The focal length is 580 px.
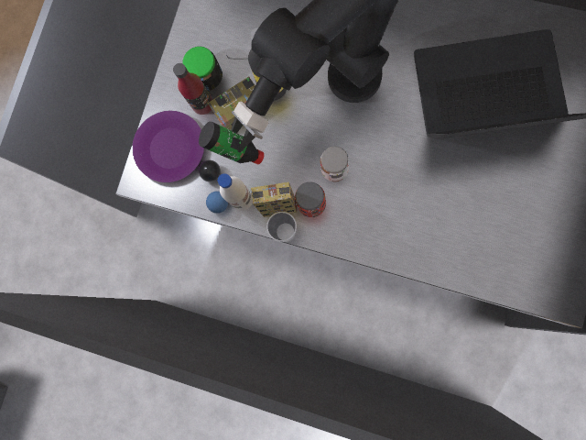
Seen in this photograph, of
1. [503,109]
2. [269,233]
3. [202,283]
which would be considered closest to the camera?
[269,233]

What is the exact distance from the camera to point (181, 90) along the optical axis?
140.7 cm

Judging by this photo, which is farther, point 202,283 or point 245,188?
point 202,283

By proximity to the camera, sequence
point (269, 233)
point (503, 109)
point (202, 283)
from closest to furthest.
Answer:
point (269, 233) → point (503, 109) → point (202, 283)

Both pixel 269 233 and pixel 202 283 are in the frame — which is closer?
pixel 269 233

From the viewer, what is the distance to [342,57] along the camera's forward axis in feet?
4.469

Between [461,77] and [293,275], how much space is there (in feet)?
3.097

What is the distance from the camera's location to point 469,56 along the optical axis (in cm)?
150.7

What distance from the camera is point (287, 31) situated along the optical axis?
110.6cm

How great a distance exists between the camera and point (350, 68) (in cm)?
136.4

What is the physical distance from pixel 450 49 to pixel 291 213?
0.588 m

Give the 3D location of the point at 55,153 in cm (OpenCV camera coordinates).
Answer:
(-63.4, -17.7, 153.2)

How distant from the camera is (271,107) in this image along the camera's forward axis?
1.542 metres

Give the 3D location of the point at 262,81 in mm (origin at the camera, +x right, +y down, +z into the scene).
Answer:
(-61, -276, 1157)

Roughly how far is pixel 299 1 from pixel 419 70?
377 millimetres

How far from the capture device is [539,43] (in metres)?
1.498

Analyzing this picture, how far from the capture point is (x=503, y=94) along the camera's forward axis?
4.869ft

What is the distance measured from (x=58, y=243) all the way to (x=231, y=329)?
0.815 m

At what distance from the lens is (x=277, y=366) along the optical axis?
4.393 feet

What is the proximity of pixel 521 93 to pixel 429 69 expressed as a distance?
9.20 inches

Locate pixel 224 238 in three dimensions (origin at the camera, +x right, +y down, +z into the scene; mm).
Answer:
(-255, 71, 2166)

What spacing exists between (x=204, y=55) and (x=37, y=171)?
1.714 ft
